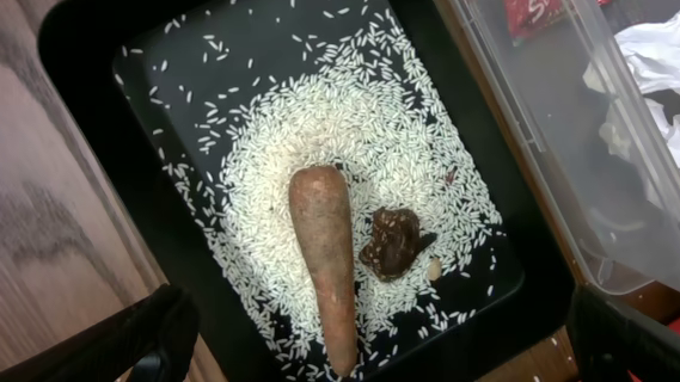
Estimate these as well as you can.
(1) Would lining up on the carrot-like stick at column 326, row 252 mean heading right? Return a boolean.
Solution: False
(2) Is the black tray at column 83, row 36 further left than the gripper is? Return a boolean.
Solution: True
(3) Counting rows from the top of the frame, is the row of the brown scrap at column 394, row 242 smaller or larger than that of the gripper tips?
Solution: Smaller
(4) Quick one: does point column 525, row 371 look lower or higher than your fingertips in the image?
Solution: Lower
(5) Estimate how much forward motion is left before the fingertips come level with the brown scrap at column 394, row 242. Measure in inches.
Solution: 4.4
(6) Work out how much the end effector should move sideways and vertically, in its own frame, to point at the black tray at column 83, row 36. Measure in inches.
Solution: left: 6.1, up: 1.8
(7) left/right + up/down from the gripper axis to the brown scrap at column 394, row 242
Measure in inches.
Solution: right: 0.3, down: 2.6
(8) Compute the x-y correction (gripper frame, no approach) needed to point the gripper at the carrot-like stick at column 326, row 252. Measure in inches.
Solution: left: 1.2, down: 2.4
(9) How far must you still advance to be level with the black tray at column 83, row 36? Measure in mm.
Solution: 138
